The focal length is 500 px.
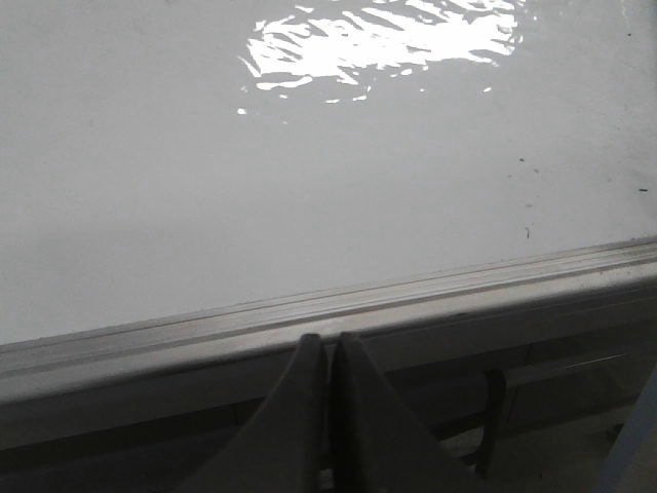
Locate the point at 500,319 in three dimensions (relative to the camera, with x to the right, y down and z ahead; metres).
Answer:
(0.065, 0.035, 0.192)

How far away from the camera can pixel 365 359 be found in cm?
9.9

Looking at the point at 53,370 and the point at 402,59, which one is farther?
the point at 402,59

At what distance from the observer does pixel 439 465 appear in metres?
0.07

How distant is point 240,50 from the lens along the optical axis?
0.20 meters

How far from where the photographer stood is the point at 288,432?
0.07 metres

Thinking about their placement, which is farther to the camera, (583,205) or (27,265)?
(583,205)

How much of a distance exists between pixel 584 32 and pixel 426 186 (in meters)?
0.10

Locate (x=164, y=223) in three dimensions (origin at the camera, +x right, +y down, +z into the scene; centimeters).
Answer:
(-6.0, -0.1, 18.5)

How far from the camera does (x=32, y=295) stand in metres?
0.17

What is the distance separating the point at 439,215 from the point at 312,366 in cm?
12.2

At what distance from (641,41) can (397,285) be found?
16.1 centimetres

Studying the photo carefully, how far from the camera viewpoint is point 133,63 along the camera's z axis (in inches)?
7.54

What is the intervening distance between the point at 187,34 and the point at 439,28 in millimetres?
105

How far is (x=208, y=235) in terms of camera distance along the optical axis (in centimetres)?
18.7

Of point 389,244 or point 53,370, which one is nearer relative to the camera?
point 53,370

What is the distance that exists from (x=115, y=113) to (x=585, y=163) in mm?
191

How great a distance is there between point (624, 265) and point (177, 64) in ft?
0.65

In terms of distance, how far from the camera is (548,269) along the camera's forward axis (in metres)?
0.20

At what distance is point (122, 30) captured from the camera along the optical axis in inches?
7.57

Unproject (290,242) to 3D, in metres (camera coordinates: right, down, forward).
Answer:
(-0.015, 0.006, 0.191)
